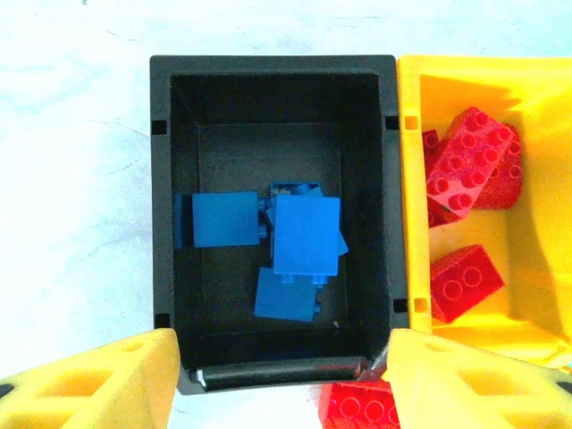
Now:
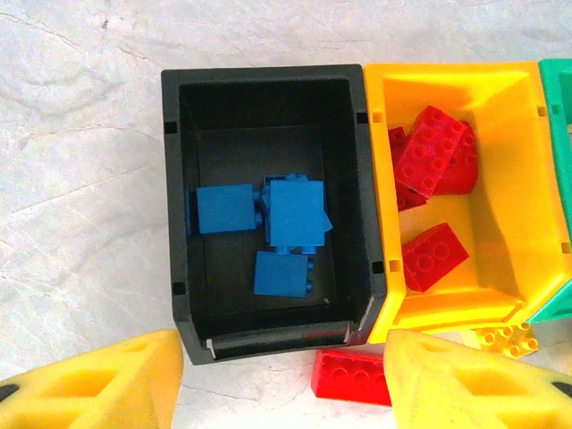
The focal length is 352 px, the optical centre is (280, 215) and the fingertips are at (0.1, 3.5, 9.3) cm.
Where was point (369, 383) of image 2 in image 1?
[384, 414]
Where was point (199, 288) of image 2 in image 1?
[192, 307]
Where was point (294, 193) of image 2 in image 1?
[304, 213]
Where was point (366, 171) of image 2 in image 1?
[393, 188]
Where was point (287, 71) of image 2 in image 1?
[302, 62]
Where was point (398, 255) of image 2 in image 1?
[425, 289]
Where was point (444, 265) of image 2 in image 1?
[474, 294]
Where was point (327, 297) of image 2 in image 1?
[337, 320]
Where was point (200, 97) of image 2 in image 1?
[198, 88]
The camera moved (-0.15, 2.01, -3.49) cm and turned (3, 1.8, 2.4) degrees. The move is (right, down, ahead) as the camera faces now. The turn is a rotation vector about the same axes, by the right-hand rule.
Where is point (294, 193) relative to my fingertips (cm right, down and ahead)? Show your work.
In image 1: (304, 213)
Lens distortion: small
With the camera's turn undone = (304, 213) rotated by (-3, -1.8, -2.4) degrees = (293, 231)
Parallax in y = 231 - 193 = 38 px
Pixels from centre = 231 - 215 = 16 px
Depth = (focal length * move down - pixels from centre * move ahead) / parallax = (352 * 2.01 - 16 * (-3.49)) / 38 = (707.52 - (-55.84)) / 38 = 763.36 / 38 = 20.1 cm
Right of the camera = (x - centre x) * depth / focal length = (294 - 280) * 20.1 / 352 = 0.8 cm
Down from the camera = (y - centre y) * depth / focal length = (193 - 215) * 20.1 / 352 = -1.3 cm
Offset = (right, down, depth) - fingertips = (0.8, -1.3, 20.1) - (0.1, 3.5, 9.3) = (0.7, -4.8, 10.8) cm
Would the fingertips close on that exact spot? no
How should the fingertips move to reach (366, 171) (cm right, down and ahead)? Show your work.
In image 1: (393, 188)
Lens distortion: small
With the camera's turn undone = (393, 188) rotated by (-3, -1.8, -2.4) degrees = (380, 202)
Parallax in y = 202 - 171 = 31 px
Pixels from centre = 202 - 215 = -13 px
Depth = (focal length * move down - pixels from centre * move ahead) / parallax = (352 * 2.01 - (-13) * (-3.49)) / 31 = (707.52 - 45.37) / 31 = 662.15 / 31 = 21.4 cm
Right of the camera = (x - centre x) * depth / focal length = (366 - 280) * 21.4 / 352 = 5.2 cm
Down from the camera = (y - centre y) * depth / focal length = (171 - 215) * 21.4 / 352 = -2.7 cm
Offset = (right, down, depth) - fingertips = (5.2, -2.7, 21.4) - (0.1, 3.5, 9.3) = (5.1, -6.2, 12.1) cm
Would the fingertips close on that exact spot? no
